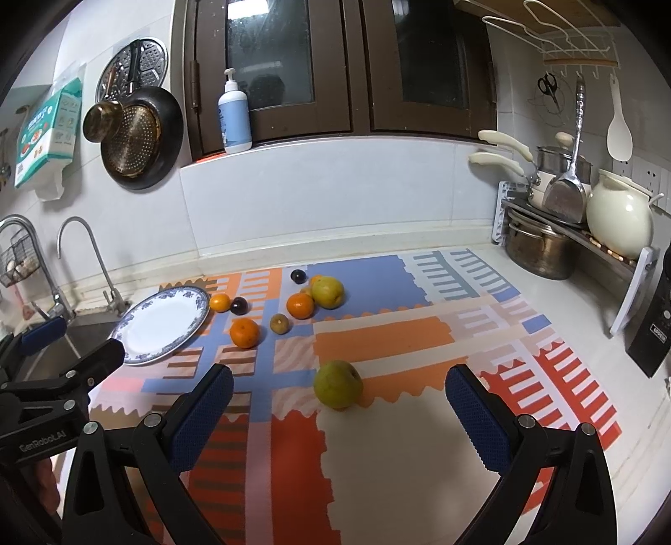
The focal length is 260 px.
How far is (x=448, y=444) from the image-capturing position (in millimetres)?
198

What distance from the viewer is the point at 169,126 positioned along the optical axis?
0.334 metres

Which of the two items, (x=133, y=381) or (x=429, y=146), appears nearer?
(x=133, y=381)

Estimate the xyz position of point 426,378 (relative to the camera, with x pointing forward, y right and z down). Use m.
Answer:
(0.269, 0.099, 0.102)

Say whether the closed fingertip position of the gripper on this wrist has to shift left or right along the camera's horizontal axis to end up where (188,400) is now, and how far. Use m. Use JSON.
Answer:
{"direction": "left", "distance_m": 0.055}

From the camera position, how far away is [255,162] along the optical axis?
437 mm

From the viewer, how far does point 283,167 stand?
1.482 ft

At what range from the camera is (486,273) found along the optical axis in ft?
1.470

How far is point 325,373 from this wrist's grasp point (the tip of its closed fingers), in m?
0.119

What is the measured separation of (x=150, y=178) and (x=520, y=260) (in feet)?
2.629

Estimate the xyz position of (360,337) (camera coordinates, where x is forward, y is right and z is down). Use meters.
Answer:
(0.339, 0.027, 0.065)

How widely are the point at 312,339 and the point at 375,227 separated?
30.6 centimetres

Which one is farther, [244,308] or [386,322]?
[244,308]

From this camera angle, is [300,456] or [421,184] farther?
[421,184]

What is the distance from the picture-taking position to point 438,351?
0.995ft

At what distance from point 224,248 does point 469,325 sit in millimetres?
493

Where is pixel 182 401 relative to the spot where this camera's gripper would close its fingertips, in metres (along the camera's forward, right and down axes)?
(-0.056, -0.057, 0.004)

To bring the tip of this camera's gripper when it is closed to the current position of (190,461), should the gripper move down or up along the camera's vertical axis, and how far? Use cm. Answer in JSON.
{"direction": "down", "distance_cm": 2.2}

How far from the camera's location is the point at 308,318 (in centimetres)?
38.0

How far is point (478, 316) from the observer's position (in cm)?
35.2

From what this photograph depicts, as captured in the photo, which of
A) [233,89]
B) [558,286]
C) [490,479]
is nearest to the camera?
[490,479]

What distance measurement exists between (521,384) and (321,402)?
0.776ft

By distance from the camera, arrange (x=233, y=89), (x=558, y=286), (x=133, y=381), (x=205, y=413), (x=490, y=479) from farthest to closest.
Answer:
(x=558, y=286), (x=233, y=89), (x=133, y=381), (x=490, y=479), (x=205, y=413)

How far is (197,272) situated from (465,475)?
596 mm

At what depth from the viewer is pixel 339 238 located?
0.532 metres

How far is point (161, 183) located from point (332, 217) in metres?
0.382

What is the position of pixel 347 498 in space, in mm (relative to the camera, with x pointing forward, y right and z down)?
(164, 7, 176)
